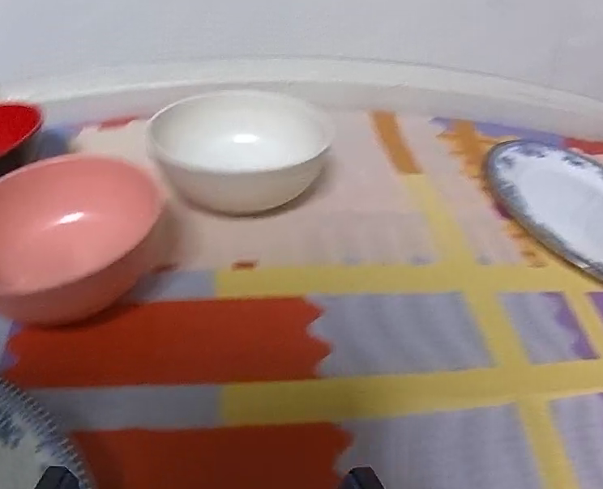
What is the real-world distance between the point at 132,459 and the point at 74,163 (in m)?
0.193

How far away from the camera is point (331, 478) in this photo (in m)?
0.203

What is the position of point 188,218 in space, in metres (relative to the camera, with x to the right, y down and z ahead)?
(-0.076, -0.018, 0.336)

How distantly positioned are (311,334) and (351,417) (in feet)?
0.177

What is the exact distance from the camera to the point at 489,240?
35.4cm

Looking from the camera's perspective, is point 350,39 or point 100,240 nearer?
point 100,240

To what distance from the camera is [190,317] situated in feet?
0.877

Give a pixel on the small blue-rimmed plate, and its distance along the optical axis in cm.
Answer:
(583, 213), 40.7 cm

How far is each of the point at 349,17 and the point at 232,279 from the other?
28.8 cm

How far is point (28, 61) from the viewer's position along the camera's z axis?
1.282 feet

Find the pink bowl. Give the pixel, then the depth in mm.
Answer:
(56, 237), 287 mm

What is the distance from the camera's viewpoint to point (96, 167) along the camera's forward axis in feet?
0.972

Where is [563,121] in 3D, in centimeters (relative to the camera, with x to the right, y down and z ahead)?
(30.9, -15.4, 51.8)

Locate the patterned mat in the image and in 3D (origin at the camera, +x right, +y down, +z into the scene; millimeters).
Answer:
(364,350), at (34, 56, 262)

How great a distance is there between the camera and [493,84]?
494 millimetres

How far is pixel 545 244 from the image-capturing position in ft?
1.178

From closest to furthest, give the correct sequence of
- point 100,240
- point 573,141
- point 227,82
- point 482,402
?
point 482,402 → point 100,240 → point 227,82 → point 573,141

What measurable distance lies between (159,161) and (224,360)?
138 millimetres

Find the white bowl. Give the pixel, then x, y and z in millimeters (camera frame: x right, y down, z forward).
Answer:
(242, 152), at (-44, -73, 389)

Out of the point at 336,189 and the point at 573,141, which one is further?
the point at 573,141

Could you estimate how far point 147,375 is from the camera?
0.235 meters
